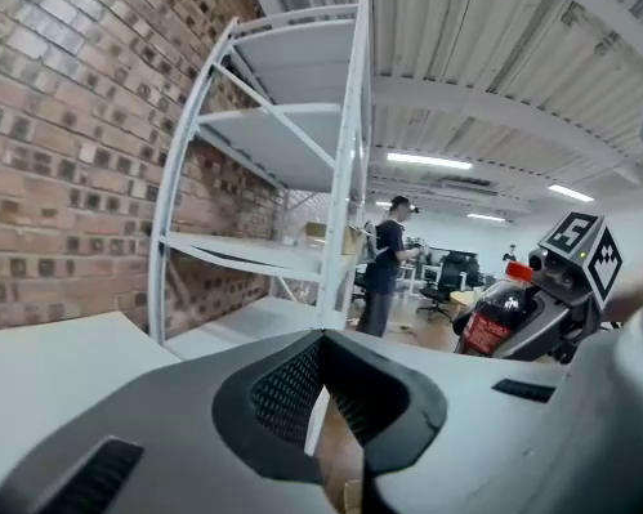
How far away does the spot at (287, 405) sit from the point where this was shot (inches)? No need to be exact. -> Roughly 3 inches.
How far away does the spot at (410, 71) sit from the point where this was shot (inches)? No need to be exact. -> Roughly 53 inches.
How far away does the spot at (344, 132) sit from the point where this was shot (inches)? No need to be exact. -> Roughly 15 inches.
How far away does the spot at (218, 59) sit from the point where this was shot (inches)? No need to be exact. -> Roughly 19 inches.
